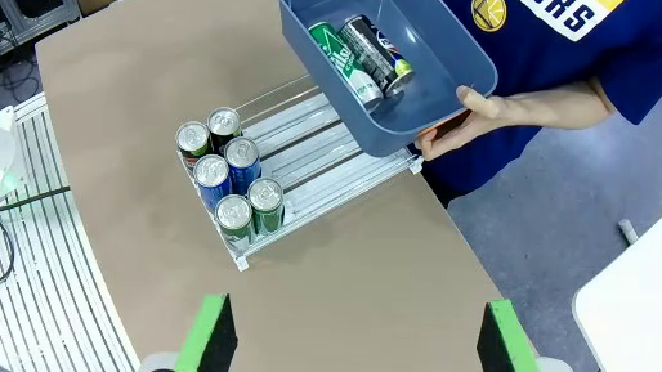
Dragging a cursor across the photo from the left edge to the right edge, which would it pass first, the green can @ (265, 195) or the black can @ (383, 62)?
the green can
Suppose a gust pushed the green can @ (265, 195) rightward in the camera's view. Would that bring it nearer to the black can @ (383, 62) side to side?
yes
